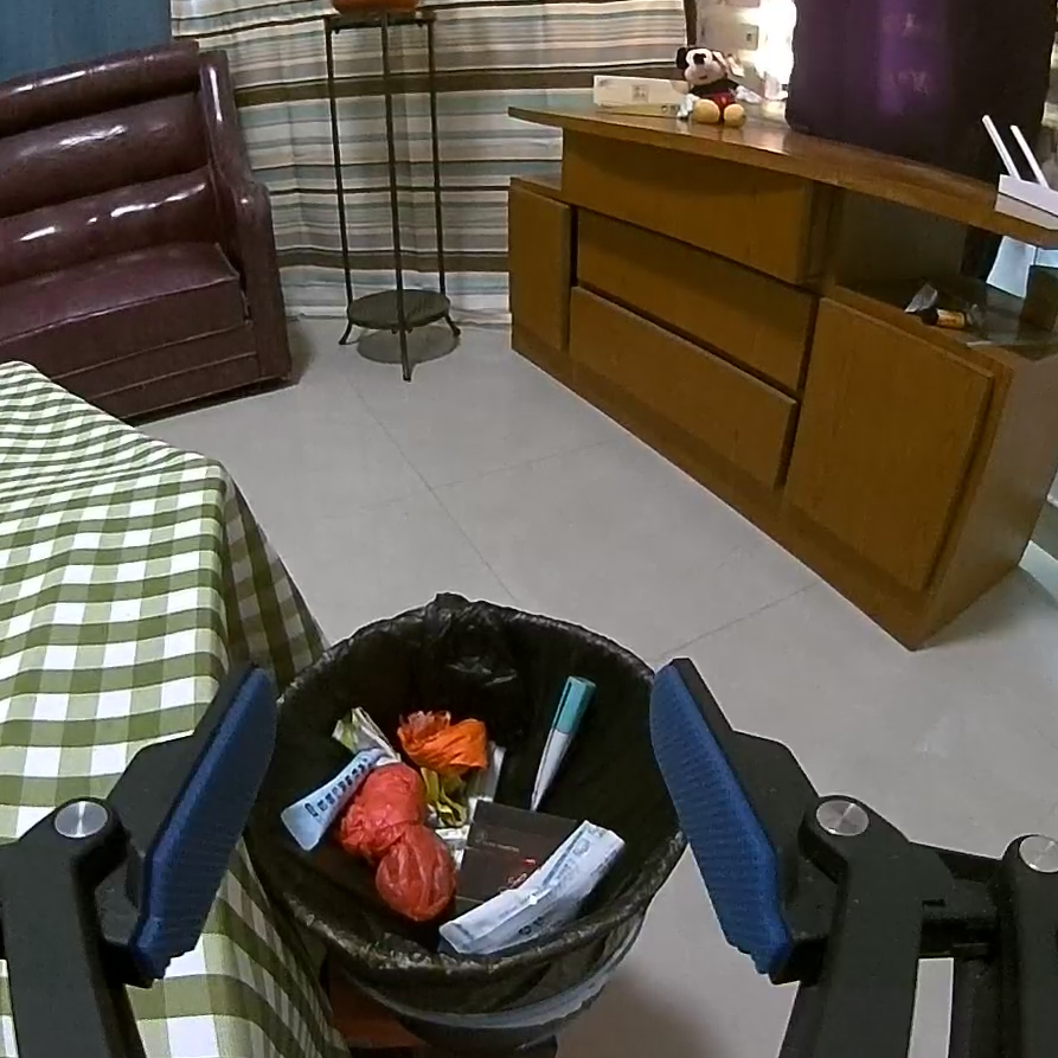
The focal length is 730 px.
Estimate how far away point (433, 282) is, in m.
2.145
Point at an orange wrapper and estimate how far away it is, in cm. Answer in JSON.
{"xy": [448, 745], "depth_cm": 40.7}
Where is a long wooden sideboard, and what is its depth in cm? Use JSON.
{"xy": [717, 286], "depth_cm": 117.8}
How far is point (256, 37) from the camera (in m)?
1.891
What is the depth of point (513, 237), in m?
1.793
